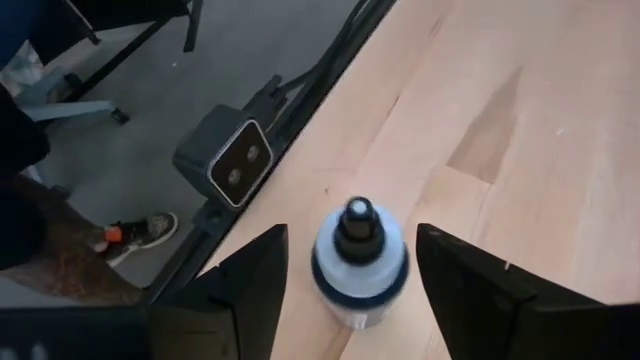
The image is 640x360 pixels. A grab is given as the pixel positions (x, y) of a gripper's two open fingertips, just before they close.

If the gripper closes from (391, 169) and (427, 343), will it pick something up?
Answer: No

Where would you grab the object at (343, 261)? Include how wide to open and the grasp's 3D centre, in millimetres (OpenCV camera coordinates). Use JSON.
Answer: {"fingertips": [[310, 342], [406, 176]], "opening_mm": 61, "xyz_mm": [12, 22, 102]}

